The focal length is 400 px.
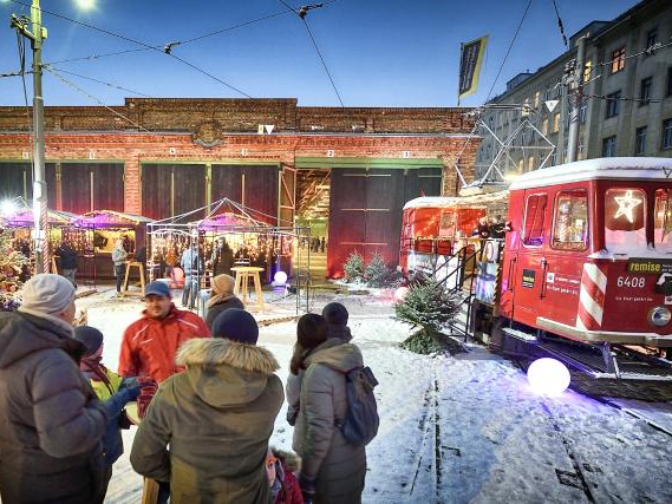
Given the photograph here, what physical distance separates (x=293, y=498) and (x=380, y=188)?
15.8 metres

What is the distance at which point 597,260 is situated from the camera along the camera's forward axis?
20.5 feet

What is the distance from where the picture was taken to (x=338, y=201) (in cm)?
1730

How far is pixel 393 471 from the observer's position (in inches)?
165

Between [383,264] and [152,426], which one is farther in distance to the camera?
[383,264]

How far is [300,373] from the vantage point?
119 inches

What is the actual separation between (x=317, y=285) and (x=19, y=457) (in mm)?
15062

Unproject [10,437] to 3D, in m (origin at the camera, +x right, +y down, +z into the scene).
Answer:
(-1.67, 0.95, 1.78)

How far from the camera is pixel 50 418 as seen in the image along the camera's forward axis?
5.54 ft

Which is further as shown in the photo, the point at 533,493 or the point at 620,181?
the point at 620,181

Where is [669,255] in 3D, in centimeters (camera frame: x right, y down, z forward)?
(452, 5, 631)

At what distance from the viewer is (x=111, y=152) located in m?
15.5

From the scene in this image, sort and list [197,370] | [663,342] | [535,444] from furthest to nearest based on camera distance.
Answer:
1. [663,342]
2. [535,444]
3. [197,370]

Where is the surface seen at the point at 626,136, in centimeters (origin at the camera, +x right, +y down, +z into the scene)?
(1997, -817, 3151)

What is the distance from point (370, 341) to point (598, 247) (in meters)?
4.40

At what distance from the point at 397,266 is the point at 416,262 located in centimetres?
308

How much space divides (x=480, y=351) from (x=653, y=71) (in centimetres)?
3130

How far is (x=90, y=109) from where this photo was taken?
1539cm

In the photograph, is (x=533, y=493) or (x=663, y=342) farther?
(x=663, y=342)

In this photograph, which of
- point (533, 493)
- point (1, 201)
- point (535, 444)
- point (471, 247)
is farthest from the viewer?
point (1, 201)

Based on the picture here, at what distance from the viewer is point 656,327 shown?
20.9 ft

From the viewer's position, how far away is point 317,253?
26894mm

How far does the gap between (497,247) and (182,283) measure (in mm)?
10965
